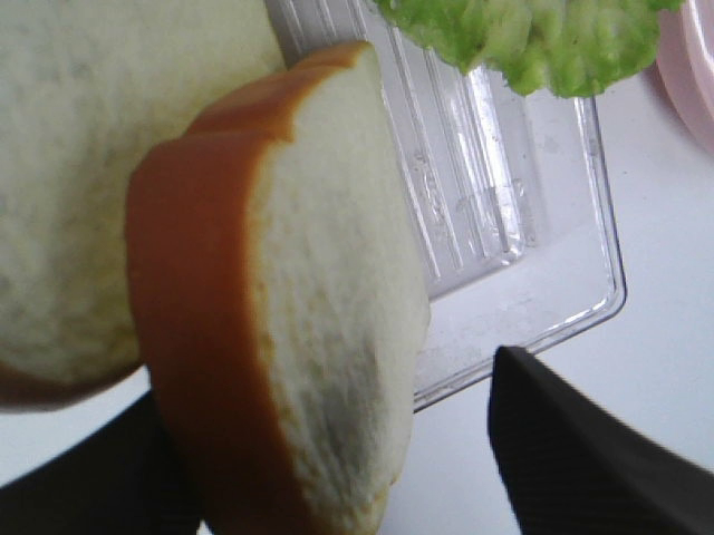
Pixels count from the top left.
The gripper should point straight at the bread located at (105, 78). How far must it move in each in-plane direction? left by 47 millimetres, up by 64 millimetres
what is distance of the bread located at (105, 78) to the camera 104 millimetres
